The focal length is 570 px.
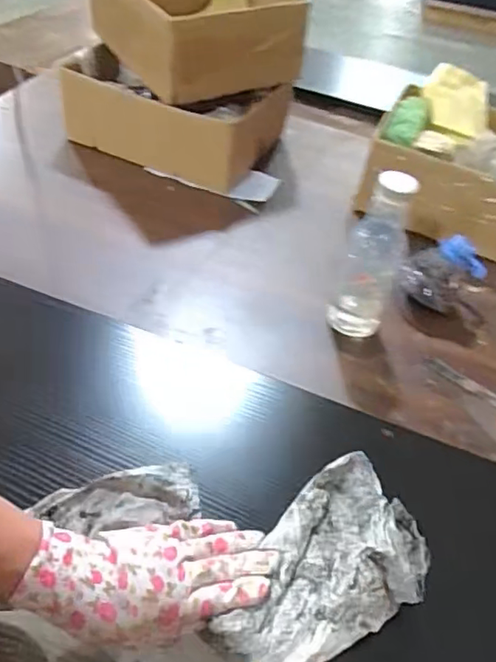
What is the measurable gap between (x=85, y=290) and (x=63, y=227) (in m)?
0.144

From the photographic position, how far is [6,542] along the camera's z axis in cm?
39.7

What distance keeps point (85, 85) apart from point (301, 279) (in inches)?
18.36

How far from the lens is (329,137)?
1.074 metres

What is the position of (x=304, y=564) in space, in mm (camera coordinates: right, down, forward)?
(46, 190, 466)

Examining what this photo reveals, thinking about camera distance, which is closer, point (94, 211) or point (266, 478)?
point (266, 478)

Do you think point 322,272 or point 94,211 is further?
point 94,211

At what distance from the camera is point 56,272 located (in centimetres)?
74.6

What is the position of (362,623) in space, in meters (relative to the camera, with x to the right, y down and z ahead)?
(0.084, 0.215, 0.423)

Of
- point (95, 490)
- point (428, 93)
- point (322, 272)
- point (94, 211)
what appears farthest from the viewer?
point (428, 93)

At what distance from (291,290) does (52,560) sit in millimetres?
449

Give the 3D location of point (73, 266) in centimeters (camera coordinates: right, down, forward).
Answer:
(-23.4, -8.8, 75.7)

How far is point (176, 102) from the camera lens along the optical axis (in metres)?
0.873

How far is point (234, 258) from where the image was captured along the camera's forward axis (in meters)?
0.790

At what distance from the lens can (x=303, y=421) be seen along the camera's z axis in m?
0.614

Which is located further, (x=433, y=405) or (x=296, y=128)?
(x=296, y=128)

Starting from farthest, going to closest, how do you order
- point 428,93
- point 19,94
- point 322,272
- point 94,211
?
point 19,94, point 428,93, point 94,211, point 322,272

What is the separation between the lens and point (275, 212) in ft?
2.944

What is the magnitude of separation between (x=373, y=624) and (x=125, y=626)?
0.180 meters

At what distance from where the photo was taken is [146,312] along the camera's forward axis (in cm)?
71.2

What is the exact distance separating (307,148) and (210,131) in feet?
0.809

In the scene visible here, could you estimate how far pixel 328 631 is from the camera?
43.1 centimetres

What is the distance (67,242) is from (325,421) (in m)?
0.443
